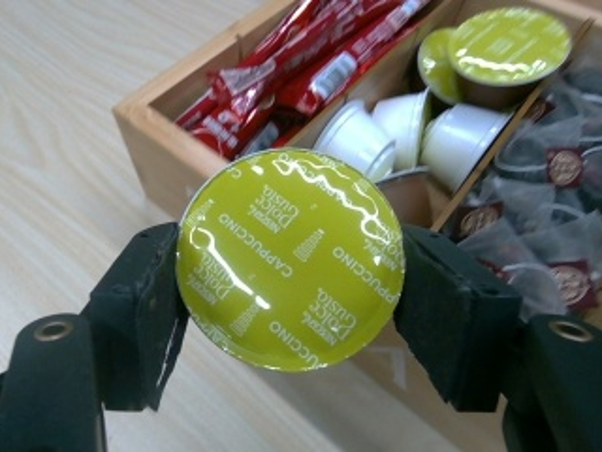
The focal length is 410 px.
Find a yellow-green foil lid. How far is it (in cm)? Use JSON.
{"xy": [290, 266], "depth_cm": 8.6}
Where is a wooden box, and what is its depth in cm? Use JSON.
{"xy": [175, 162], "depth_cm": 18.9}
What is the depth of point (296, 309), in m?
0.084
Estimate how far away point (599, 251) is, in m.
0.166
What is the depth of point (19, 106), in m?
0.307
